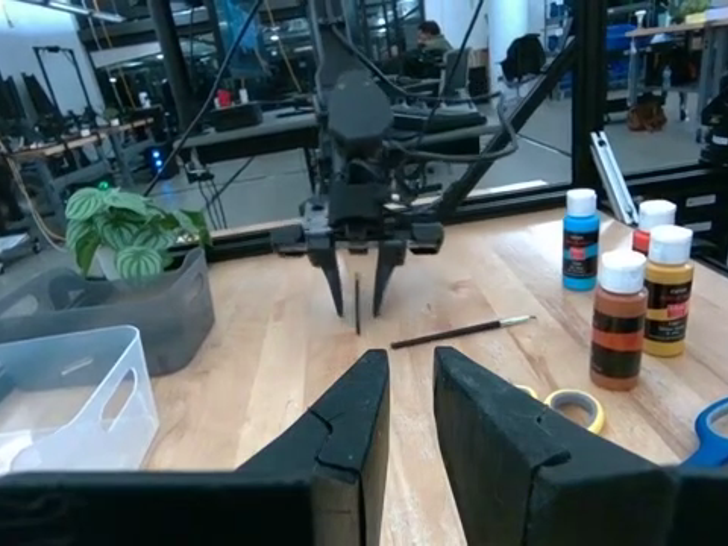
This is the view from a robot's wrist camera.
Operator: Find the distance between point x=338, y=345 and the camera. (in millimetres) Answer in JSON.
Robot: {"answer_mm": 476}
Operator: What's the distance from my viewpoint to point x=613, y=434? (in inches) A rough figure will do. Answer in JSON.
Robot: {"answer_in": 12}
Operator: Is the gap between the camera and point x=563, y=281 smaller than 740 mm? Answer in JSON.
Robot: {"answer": true}
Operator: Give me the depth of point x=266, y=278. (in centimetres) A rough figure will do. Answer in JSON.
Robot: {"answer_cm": 67}
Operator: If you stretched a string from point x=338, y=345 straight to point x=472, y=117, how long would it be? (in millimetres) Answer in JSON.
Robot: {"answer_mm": 869}
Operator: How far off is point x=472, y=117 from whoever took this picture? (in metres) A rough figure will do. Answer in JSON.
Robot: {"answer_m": 1.17}
